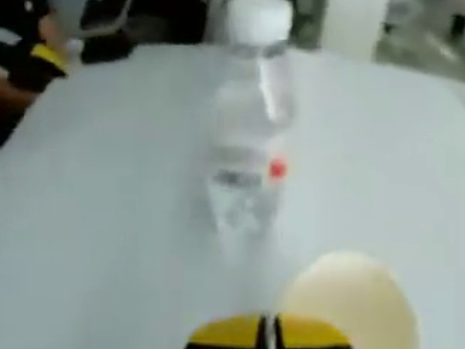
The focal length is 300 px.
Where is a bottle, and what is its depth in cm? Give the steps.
Location: (255, 97)
Edges: (212, 110), (294, 117)
Size in pixels = √((294 − 212)² + (117 − 110)²) = 82 px
Actual size ≈ 4.5 cm
Distance from the camera = focal length × actual size ÷ size in pixels = 300 × 4.5 ÷ 82 = 16.5 cm
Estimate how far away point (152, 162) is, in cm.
28.3
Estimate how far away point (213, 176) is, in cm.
19.7
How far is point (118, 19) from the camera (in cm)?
129.2
